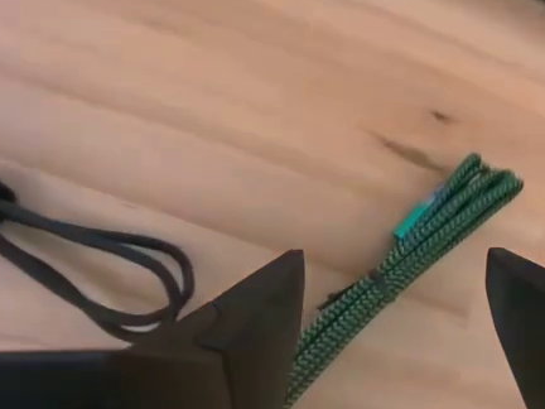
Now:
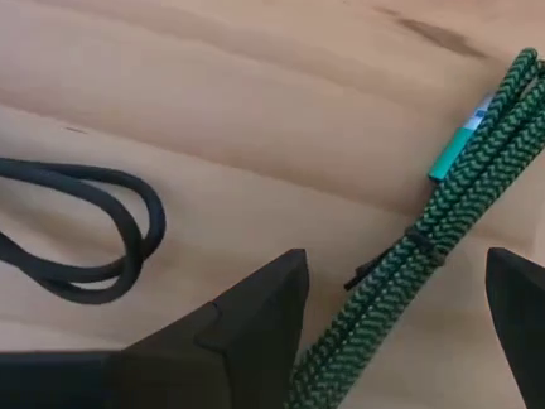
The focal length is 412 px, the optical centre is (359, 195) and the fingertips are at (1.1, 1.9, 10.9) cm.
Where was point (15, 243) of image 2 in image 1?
[80, 292]
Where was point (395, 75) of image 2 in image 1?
[374, 179]
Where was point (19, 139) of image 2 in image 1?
[88, 213]
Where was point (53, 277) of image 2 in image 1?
[107, 320]
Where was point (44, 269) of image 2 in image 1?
[101, 313]
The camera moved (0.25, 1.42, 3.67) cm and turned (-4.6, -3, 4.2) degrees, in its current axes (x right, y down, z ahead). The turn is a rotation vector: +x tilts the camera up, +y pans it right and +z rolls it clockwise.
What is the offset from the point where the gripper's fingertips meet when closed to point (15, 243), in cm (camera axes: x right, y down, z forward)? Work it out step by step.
In image 1: (80, 292)
Lens distortion: small
With the camera's turn undone = (80, 292) rotated by (4.6, 3, -4.2) degrees = (121, 273)
Shift in x = 121 - 15 = 106 px
Pixels from centre = 121 - 359 = -238 px
Depth = (focal length * move right - pixels from centre * move ahead) / shift = (412 * 0.25 - (-238) * 3.67) / 106 = (103 - (-873.46)) / 106 = 976.46 / 106 = 9.2 cm
Right of the camera = (x - centre x) * depth / focal length = (15 - 359) * 9.2 / 412 = -7.7 cm
Down from the camera = (y - centre y) * depth / focal length = (243 - 195) * 9.2 / 412 = 1.1 cm
Offset = (right, down, depth) - fingertips = (-7.7, 1.1, 9.2) - (1.1, 1.9, 10.9) = (-8.8, -0.8, -1.7) cm
Is that point where the fingertips would close? no
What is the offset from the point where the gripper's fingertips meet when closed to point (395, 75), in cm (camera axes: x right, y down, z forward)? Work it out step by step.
In image 1: (374, 179)
Lens distortion: small
With the camera's turn undone = (374, 179) rotated by (4.6, 3, -4.2) degrees = (393, 144)
Shift in y = 144 - 75 = 69 px
Pixels from centre = 144 - 195 = -51 px
Depth = (focal length * move down - pixels from centre * move ahead) / shift = (412 * 1.42 - (-51) * 3.67) / 69 = (585.04 - (-187.17)) / 69 = 772.21 / 69 = 11.2 cm
Right of the camera = (x - centre x) * depth / focal length = (395 - 359) * 11.2 / 412 = 1.0 cm
Down from the camera = (y - centre y) * depth / focal length = (75 - 195) * 11.2 / 412 = -3.3 cm
Offset = (right, down, depth) - fingertips = (1.0, -3.3, 11.2) - (1.1, 1.9, 10.9) = (-0.1, -5.2, 0.3) cm
Is that point where the fingertips would close? no
